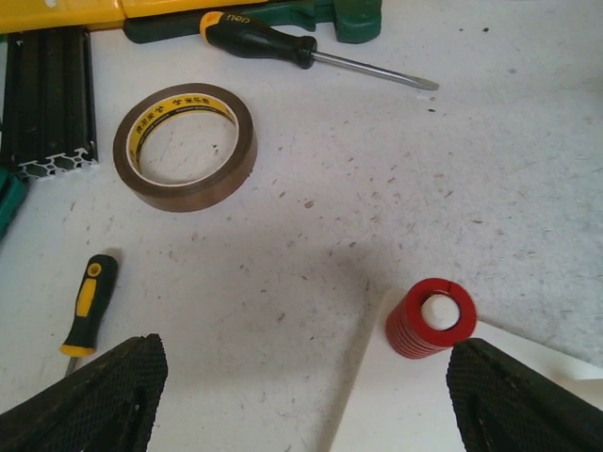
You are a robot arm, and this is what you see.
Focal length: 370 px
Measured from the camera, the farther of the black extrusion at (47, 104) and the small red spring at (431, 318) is the black extrusion.
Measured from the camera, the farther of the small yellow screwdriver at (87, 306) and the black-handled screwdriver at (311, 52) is the black-handled screwdriver.
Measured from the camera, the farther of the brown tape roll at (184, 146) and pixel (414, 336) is the brown tape roll at (184, 146).
